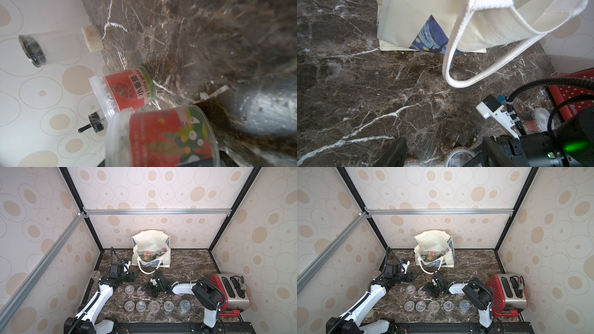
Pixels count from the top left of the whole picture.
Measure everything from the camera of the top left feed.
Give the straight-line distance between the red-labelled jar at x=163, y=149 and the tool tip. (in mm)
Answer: 26 mm
